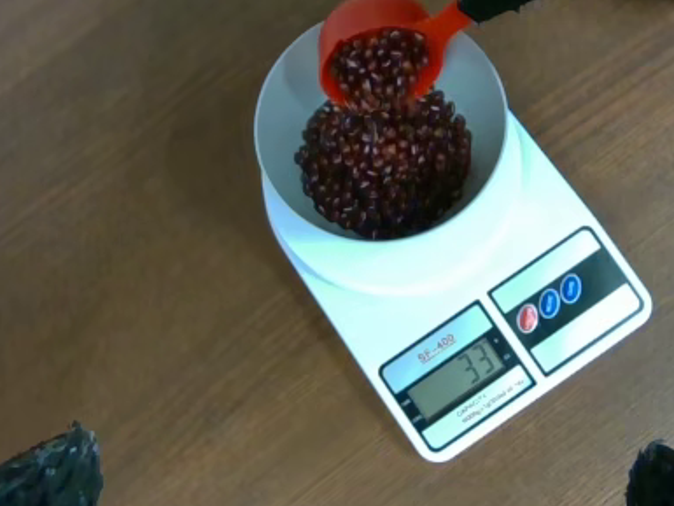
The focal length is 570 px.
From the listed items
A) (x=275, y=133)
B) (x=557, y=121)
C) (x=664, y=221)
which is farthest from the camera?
(x=557, y=121)

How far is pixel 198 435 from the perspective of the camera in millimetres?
337

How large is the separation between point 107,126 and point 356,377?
0.235 meters

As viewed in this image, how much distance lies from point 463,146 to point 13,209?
0.970 feet

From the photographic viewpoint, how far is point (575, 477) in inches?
11.79

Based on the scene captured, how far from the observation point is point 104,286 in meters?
0.367

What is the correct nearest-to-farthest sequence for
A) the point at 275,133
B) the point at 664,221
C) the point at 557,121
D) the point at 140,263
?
the point at 275,133 < the point at 664,221 < the point at 557,121 < the point at 140,263

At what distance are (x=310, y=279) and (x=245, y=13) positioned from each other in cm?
19.7

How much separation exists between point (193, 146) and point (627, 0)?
29.4cm

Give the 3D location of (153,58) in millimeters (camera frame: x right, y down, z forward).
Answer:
(-124, -132, 397)

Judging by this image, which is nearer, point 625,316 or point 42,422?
point 625,316

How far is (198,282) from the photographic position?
1.172 feet

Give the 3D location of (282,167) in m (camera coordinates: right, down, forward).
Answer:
(-0.027, -0.044, 0.295)

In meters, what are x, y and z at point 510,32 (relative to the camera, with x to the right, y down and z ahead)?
(0.111, -0.141, 0.360)

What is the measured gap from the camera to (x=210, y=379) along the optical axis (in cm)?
34.3

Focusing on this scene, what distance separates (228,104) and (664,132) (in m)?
0.274

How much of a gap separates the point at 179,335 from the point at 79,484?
0.876 ft

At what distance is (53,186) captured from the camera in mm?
388

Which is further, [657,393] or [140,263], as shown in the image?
[140,263]

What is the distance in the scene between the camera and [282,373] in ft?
1.105

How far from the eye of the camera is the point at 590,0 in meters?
0.357

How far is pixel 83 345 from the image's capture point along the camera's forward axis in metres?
0.360

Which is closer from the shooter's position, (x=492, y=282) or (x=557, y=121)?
(x=492, y=282)
